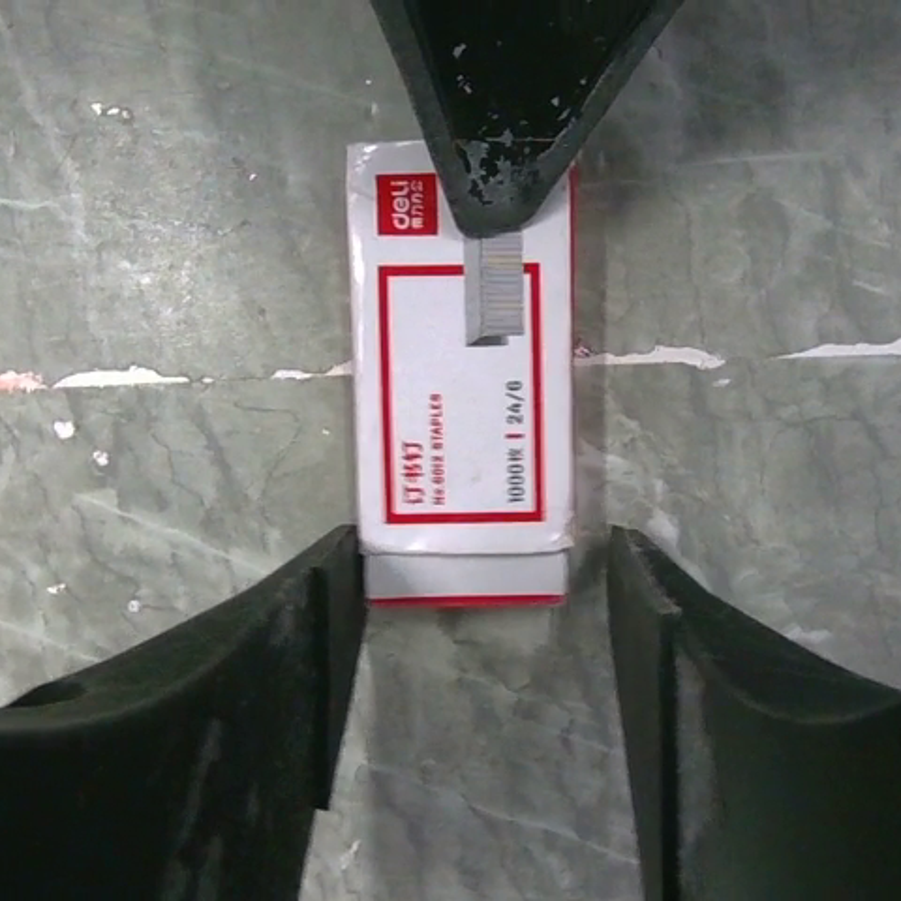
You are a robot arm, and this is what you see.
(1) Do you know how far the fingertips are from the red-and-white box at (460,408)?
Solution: about 0.028 metres
